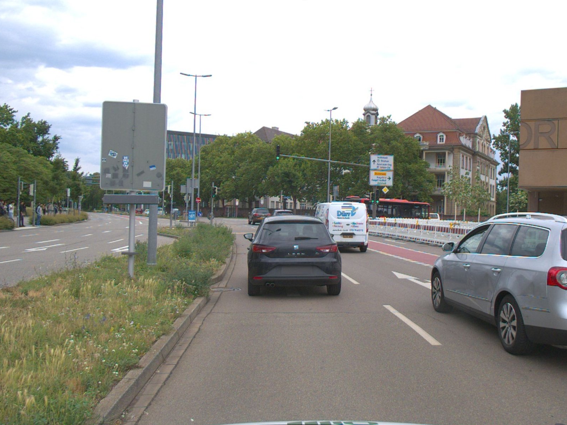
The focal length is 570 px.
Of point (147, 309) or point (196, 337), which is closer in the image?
point (196, 337)

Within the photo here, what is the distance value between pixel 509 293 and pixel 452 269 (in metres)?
1.84

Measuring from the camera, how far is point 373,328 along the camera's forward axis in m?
7.37

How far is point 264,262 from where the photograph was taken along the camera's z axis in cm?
961

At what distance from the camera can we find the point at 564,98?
27.6 metres

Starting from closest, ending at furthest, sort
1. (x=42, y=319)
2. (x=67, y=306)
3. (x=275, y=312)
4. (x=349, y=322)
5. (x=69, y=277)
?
(x=42, y=319)
(x=67, y=306)
(x=349, y=322)
(x=275, y=312)
(x=69, y=277)

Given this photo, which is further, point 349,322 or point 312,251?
point 312,251

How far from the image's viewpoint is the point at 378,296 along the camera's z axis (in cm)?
1044

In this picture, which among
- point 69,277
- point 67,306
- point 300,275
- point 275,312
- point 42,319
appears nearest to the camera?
point 42,319

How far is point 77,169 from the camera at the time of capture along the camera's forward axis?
210 ft

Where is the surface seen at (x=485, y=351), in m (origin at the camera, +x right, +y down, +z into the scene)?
(2.23, 1.46, 6.24)

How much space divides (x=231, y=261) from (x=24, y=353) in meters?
13.5

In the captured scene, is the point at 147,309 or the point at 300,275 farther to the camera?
the point at 300,275

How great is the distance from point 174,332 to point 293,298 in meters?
3.83

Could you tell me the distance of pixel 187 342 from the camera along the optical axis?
673 centimetres

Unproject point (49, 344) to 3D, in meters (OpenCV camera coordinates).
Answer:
(-2.25, 1.21, 5.59)

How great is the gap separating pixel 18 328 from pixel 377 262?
1365 cm

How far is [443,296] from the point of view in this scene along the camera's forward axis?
8.76 metres

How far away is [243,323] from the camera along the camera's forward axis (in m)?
7.77

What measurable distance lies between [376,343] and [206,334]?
206cm

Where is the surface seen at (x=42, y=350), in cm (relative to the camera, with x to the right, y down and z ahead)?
(-197, 108, 475)

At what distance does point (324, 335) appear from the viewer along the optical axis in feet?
22.7

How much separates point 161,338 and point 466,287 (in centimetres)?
405
